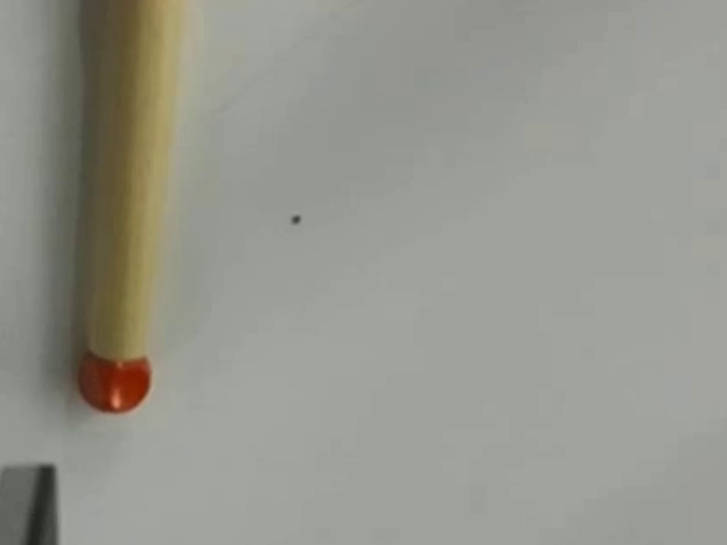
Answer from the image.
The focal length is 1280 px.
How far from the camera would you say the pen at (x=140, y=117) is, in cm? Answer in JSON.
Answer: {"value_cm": 22.6}
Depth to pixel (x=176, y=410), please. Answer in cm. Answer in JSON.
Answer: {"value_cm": 25.7}
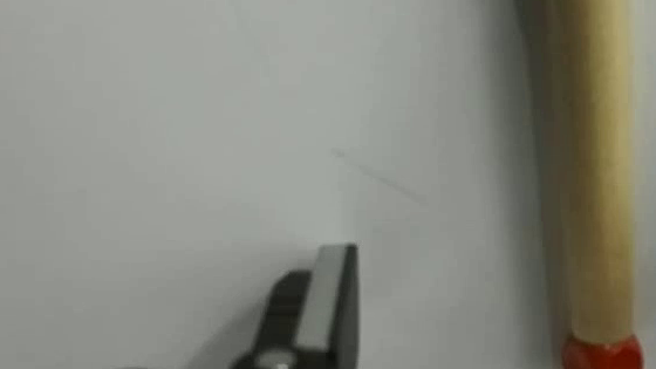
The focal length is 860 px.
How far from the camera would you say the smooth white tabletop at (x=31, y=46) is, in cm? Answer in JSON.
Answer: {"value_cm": 15.6}
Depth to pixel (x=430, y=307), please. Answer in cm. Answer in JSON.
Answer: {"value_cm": 16.2}
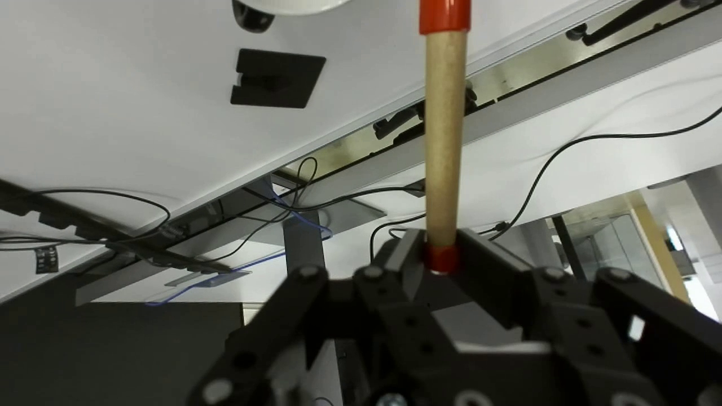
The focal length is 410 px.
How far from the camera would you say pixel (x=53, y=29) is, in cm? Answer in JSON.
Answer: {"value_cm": 30.8}
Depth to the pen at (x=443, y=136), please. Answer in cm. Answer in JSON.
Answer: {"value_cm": 14.4}
